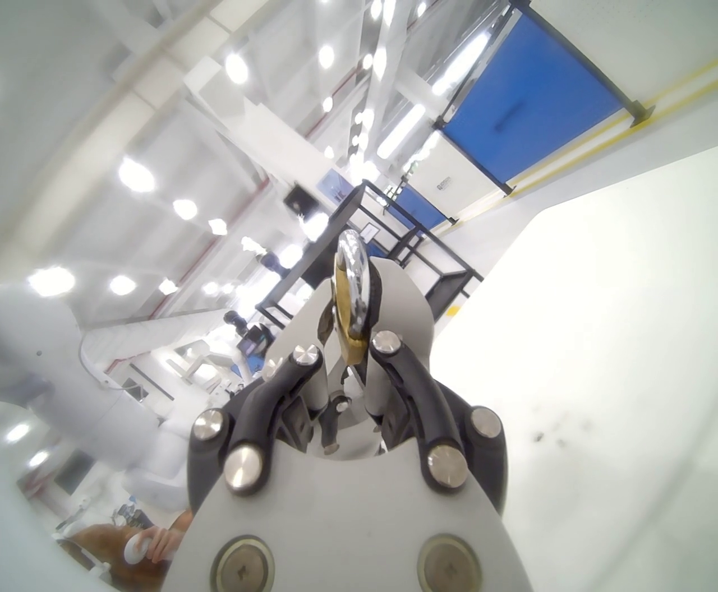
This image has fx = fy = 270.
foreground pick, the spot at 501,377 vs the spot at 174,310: the spot at 501,377
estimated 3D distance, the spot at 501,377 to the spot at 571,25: 238 cm
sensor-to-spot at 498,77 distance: 206 cm
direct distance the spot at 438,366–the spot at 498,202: 317 cm
